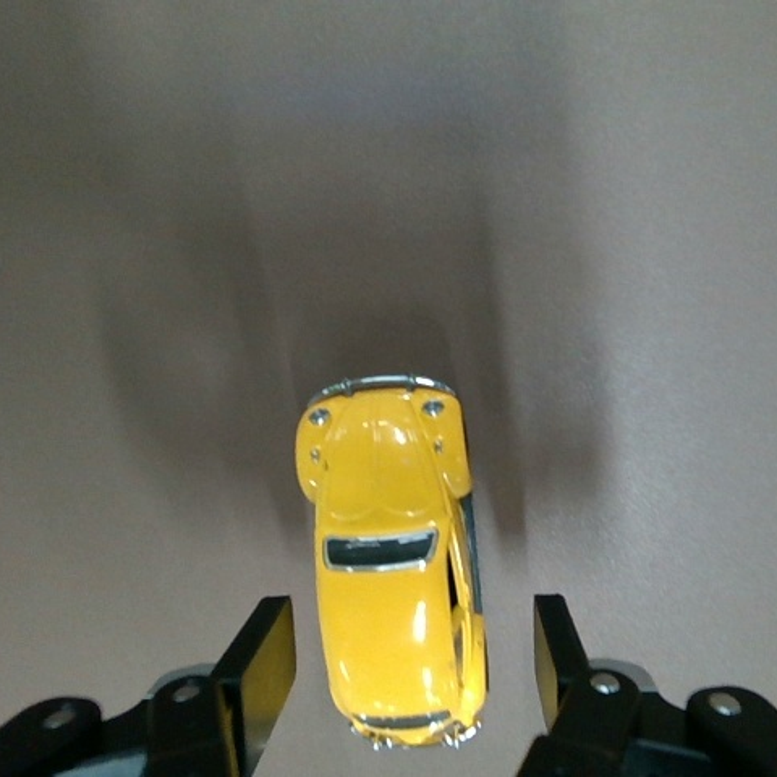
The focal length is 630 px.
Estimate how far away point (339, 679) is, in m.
0.16
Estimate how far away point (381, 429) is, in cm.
16.3
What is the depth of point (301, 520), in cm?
19.2
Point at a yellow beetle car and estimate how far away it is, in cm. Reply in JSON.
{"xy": [390, 552], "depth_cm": 15.7}
